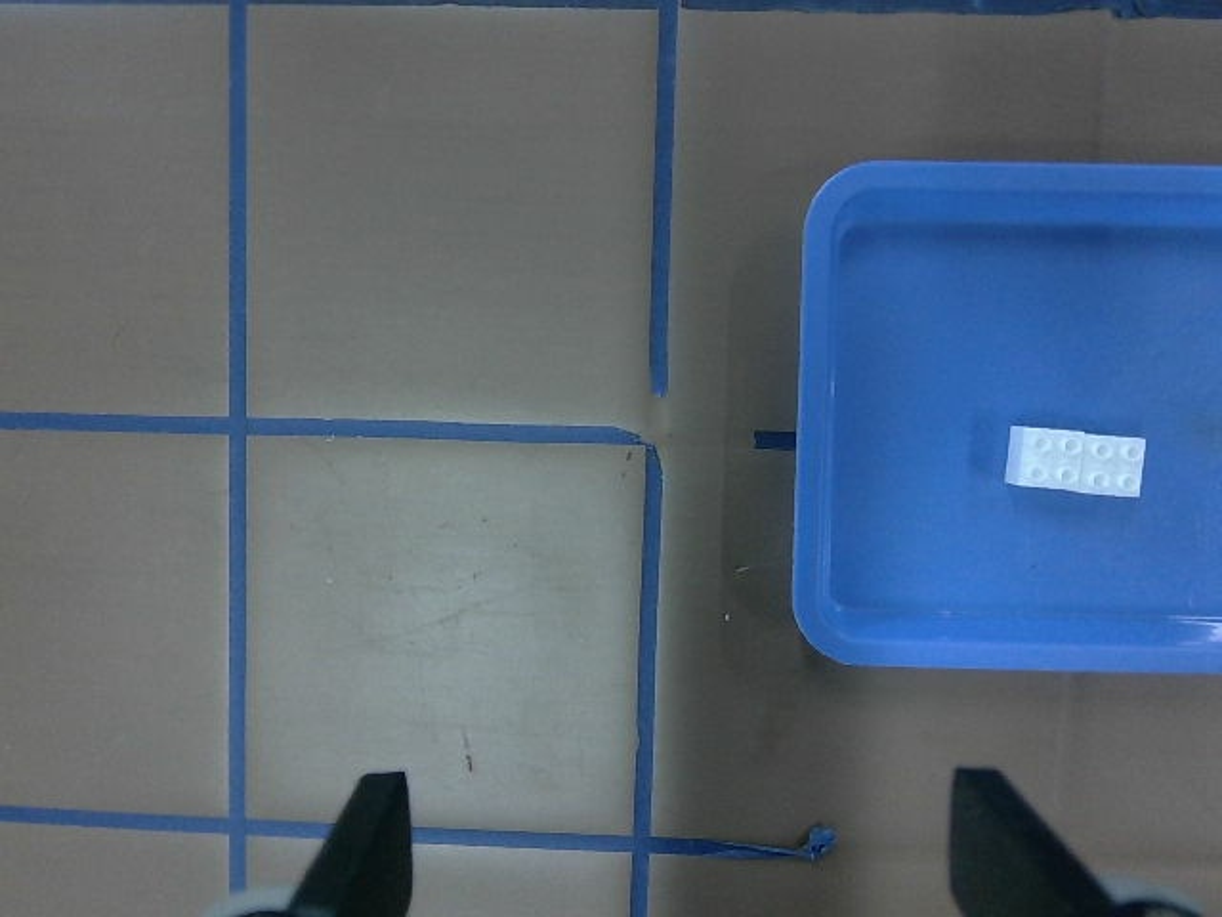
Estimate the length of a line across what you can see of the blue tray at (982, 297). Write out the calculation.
True span ≈ 26.3 cm
Edge pixels: (1007, 667), (1014, 165)
Span in the image = sqrt((1014 - 1007)^2 + (667 - 165)^2) = 502 px
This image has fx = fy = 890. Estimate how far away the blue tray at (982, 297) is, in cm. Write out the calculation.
Distance = focal length * true span / span in the image = 890 * 26.3 / 502 = 46.6 cm
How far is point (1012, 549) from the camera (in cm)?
50.0
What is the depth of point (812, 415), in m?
0.47
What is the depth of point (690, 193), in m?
0.49
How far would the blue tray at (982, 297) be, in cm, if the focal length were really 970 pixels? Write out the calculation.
Distance = focal length * true span / span in the image = 970 * 26.3 / 502 = 50.8 cm
